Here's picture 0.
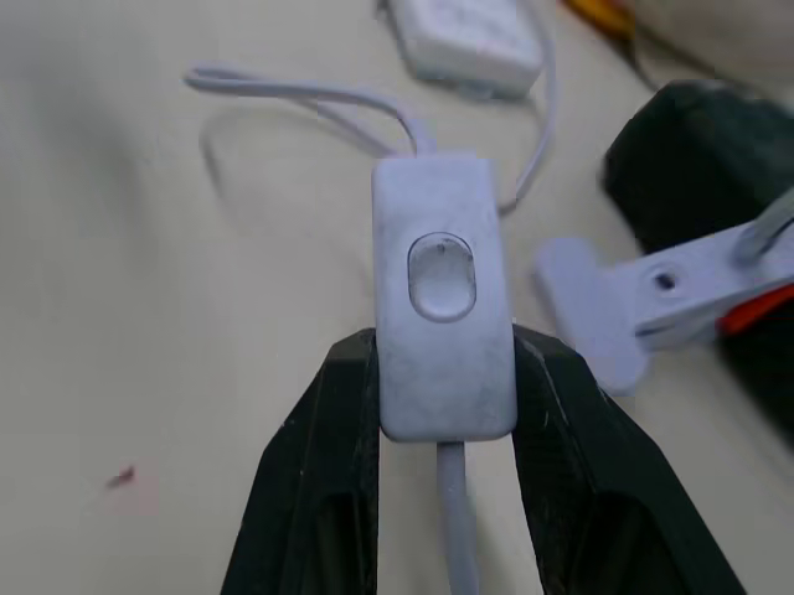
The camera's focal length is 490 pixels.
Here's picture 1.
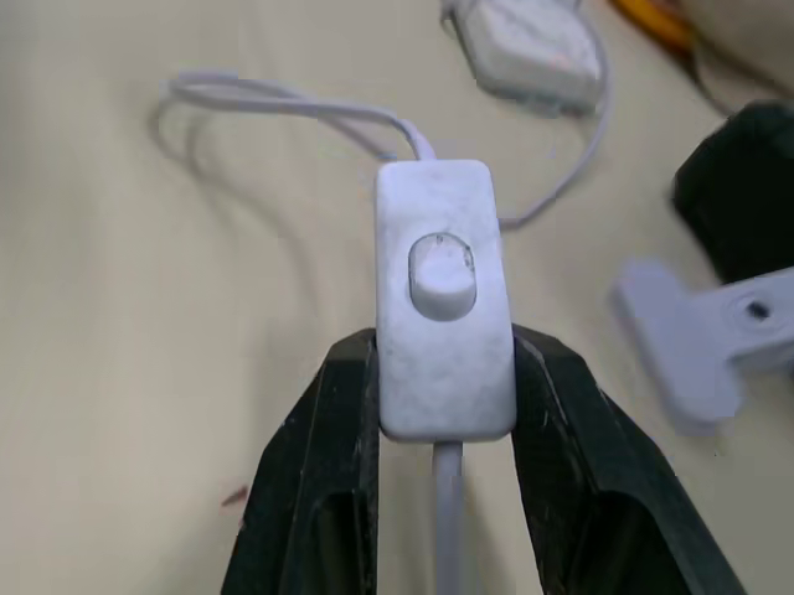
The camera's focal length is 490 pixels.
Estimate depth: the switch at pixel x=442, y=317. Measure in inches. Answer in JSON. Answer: {"value_in": 3.4}
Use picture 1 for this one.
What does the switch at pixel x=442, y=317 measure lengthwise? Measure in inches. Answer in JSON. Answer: {"value_in": 0.6}
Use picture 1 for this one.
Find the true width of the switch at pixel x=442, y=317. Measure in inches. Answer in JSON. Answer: {"value_in": 0.4}
